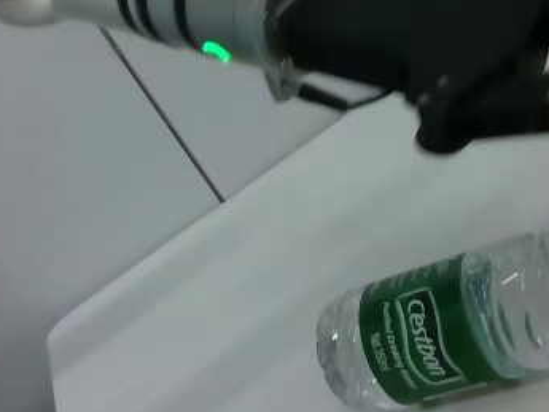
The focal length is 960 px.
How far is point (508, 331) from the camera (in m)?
0.403
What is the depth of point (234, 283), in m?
0.722
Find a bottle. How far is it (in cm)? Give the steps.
Location: (533, 306)
Edge pixels: (479, 250), (514, 381)
Size in the image = √((514 - 479)² + (381 - 250)²) = 136 px
Actual size ≈ 5.7 cm
Depth = focal length · actual size / size in the image = 960 · 5.7 / 136 = 40.2 cm
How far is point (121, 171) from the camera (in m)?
0.881
